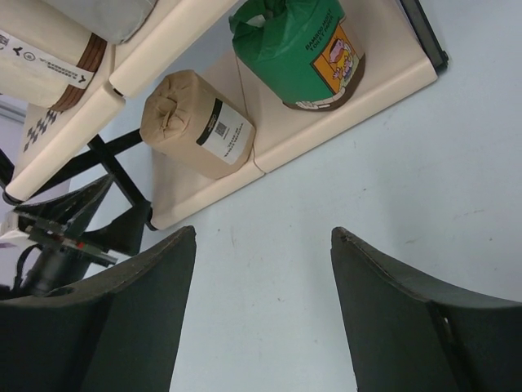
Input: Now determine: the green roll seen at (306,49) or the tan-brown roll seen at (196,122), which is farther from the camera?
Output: the tan-brown roll
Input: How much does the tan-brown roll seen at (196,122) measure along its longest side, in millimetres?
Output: 145 millimetres
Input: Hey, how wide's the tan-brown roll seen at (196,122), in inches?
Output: 3.8 inches
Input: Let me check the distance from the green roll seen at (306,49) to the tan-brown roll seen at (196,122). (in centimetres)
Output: 14.5 centimetres
